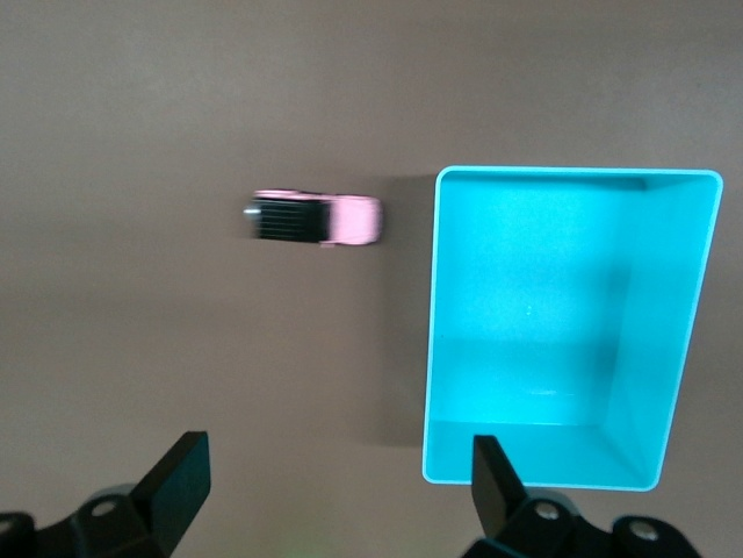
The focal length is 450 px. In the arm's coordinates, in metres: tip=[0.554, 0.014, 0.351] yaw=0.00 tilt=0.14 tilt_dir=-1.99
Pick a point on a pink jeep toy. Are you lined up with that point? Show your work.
Pink jeep toy: at (312, 219)
Spot straight below the gripper: (379, 256)
Gap right in the image ≈ -0.064 m
Gap up in the image ≈ 0.050 m
Image right, in the arm's axes = (cos(yaw), sin(yaw)) = (cos(0.00), sin(0.00)) = (1.000, 0.000)
Image up, in the arm's axes = (-sin(yaw), cos(yaw)) = (0.000, 1.000)
Move = gap right · image right + gap up · image up = -0.064 · (1.000, 0.000) + 0.050 · (0.000, 1.000) = (-0.064, 0.050) m
New position = tip + move = (0.554, 0.014) + (-0.064, 0.050) = (0.490, 0.064) m
Distance to move = √((-0.064)² + 0.050²) = 0.081 m
Lined up (within 0.02 m)? 0.081 ≥ 0.02, so no
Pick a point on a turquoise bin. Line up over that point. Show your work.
Turquoise bin: at (546, 459)
Spot straight below the gripper: (379, 256)
Gap right in the image ≈ 0.178 m
Gap up in the image ≈ -0.204 m
Image right, in the arm's axes = (cos(yaw), sin(yaw)) = (cos(0.00), sin(0.00)) = (1.000, 0.000)
Image up, in the arm's axes = (-sin(yaw), cos(yaw)) = (0.000, 1.000)
Move = gap right · image right + gap up · image up = 0.178 · (1.000, 0.000) + (-0.204) · (0.000, 1.000) = (0.178, -0.204) m
New position = tip + move = (0.554, 0.014) + (0.178, -0.204) = (0.732, -0.190) m
Distance to move = √(0.178² + (-0.204)²) = 0.271 m
Already lined up (within 0.02 m)? 0.271 ≥ 0.02, so no
